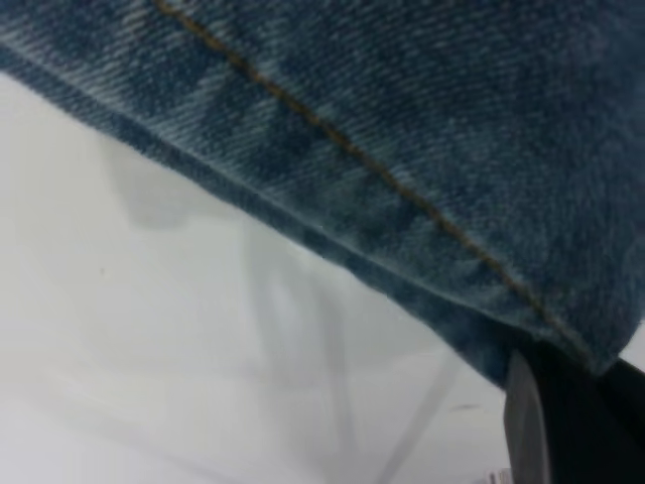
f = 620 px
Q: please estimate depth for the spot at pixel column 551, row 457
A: 8.5 cm, roughly.
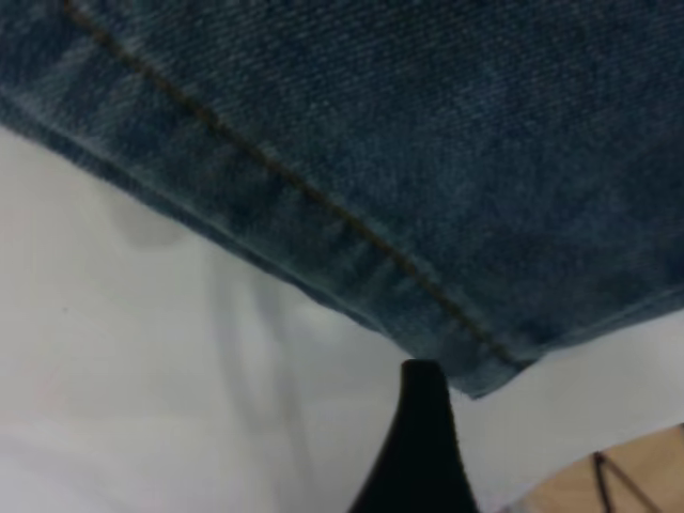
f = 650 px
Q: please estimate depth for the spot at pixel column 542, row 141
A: 10.3 cm, roughly.
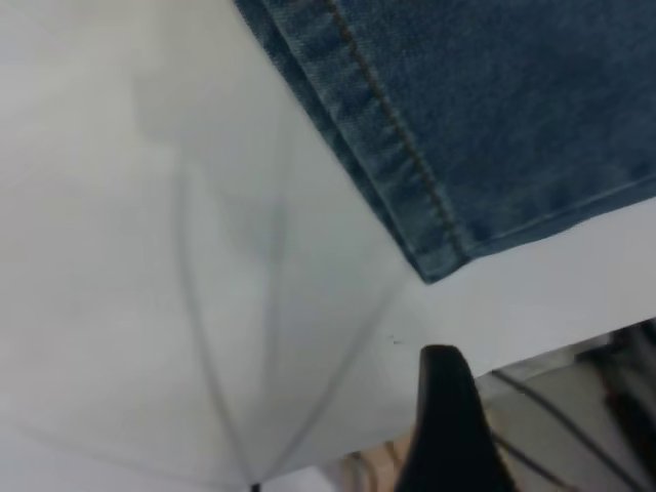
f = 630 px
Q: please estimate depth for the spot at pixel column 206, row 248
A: 22.7 cm, roughly.
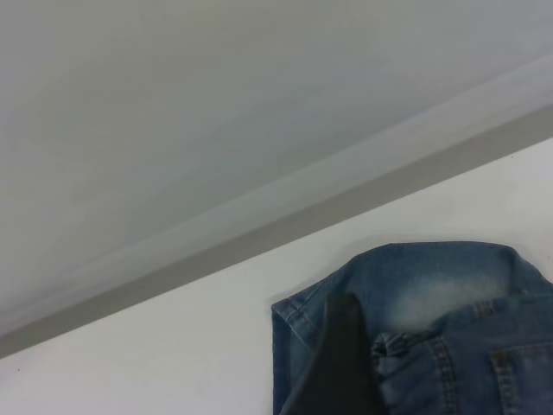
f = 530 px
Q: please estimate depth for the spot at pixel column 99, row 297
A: 60.0 cm, roughly.
